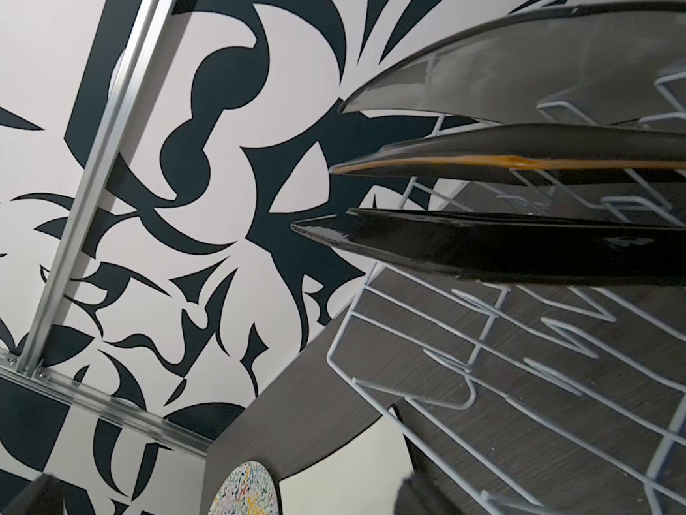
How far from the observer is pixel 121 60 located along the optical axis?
46.9 cm

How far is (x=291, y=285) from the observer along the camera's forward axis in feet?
2.28

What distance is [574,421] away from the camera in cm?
36.0

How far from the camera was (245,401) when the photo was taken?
2.777ft

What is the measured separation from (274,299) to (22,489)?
20.60 inches

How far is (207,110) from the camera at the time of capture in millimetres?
525

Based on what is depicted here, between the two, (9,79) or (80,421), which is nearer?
(9,79)

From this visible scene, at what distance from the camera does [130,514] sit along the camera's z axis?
2.435 ft

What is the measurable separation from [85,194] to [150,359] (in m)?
0.35

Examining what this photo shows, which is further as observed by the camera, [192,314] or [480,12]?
[192,314]

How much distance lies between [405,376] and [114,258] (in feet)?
1.49

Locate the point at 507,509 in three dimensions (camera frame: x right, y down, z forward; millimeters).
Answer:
(113, 173, 367)

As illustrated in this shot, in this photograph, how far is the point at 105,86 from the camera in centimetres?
48.2

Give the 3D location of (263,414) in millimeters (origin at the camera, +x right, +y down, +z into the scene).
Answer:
(-141, 250, 742)

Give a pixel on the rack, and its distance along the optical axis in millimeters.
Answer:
[616,378], 351 millimeters

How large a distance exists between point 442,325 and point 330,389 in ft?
0.64

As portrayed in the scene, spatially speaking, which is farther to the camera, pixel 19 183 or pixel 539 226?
pixel 19 183

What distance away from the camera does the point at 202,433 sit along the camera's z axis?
900 millimetres
